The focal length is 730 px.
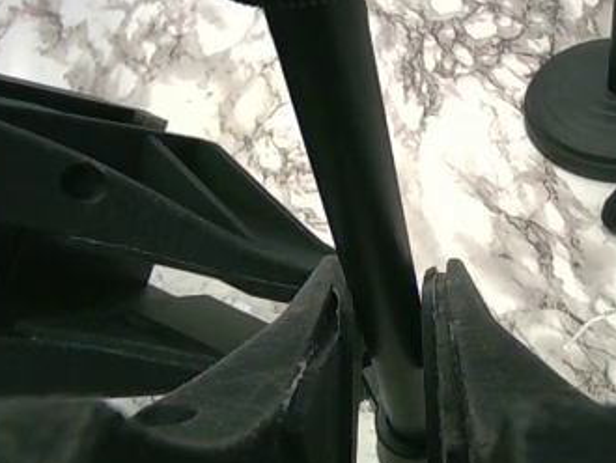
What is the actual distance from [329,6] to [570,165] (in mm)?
339

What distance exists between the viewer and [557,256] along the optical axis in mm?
357

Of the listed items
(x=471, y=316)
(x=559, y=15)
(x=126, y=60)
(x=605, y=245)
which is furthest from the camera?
(x=126, y=60)

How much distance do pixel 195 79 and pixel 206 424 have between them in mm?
476

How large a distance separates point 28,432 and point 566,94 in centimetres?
41.2

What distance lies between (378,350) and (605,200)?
268mm

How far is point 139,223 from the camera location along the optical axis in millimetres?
165

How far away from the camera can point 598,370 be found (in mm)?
313

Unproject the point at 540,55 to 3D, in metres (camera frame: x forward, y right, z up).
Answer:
(0.457, 0.151, 0.115)

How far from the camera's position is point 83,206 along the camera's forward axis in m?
0.161

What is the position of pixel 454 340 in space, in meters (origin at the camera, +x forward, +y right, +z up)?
(0.097, 0.020, -0.015)

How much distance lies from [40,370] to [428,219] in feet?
0.846

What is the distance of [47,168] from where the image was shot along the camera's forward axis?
0.157 meters

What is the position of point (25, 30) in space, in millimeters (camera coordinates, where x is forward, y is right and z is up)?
(627, -227, 164)

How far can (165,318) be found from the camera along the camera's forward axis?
19.9 cm

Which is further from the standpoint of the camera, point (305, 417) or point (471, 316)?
point (471, 316)

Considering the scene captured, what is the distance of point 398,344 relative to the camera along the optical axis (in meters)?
0.127

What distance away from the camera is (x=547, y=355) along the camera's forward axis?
1.065ft

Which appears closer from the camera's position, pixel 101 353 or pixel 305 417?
pixel 305 417

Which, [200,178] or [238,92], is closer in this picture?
[200,178]

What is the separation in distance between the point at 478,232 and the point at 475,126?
0.083 meters

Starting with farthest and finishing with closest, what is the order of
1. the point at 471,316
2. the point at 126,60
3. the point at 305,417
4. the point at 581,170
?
the point at 126,60, the point at 581,170, the point at 471,316, the point at 305,417

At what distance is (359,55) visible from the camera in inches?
3.29
